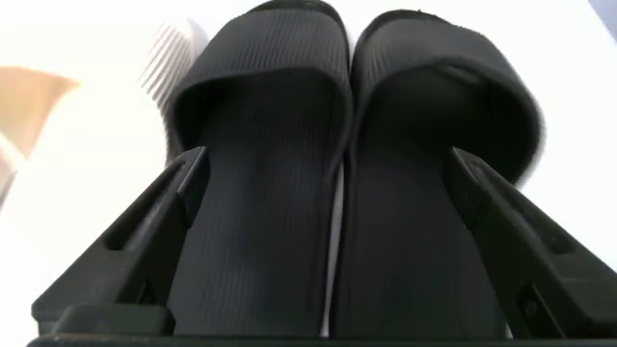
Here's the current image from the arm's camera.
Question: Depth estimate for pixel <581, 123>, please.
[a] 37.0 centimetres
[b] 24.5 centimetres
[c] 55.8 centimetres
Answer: [b]

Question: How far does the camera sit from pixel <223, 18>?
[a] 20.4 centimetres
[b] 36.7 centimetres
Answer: [a]

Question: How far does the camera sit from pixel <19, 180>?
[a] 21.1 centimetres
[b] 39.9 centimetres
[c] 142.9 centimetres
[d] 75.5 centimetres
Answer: [a]

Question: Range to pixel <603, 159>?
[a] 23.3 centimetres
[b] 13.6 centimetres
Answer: [a]

